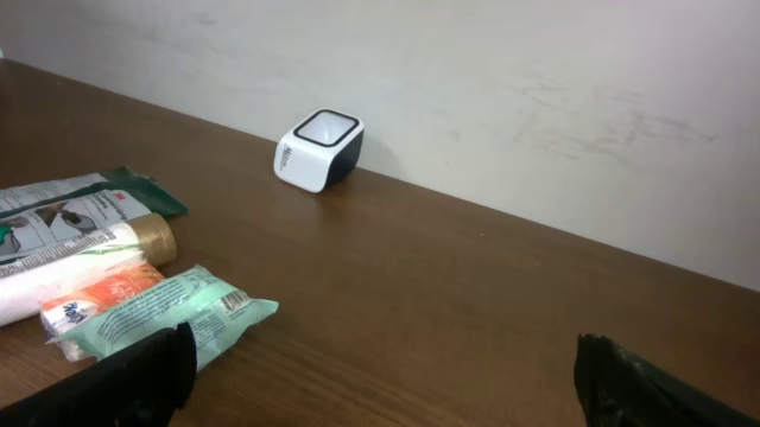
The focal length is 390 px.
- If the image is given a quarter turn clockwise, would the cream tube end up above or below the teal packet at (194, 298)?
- above
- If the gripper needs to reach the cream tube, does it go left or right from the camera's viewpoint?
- left
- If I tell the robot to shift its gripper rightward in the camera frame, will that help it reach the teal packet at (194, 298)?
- no
